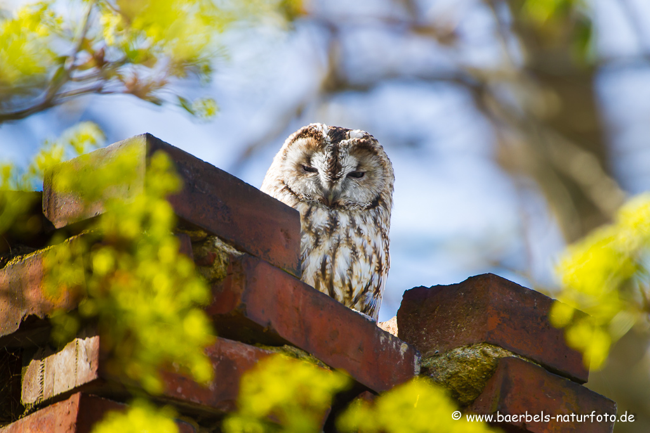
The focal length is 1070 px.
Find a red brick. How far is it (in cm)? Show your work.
Location: (195, 204)
Opposite edges: (54, 167), (298, 229)
Apparent size = √((298 − 54)² + (229 − 167)²) = 252 px
Real size ≈ 25.0 cm
Depth = focal length × real size / apparent size = 1070 × 25.0 / 252 = 106.2 cm
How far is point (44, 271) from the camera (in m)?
0.999
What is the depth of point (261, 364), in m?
1.023
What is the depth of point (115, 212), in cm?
94.1
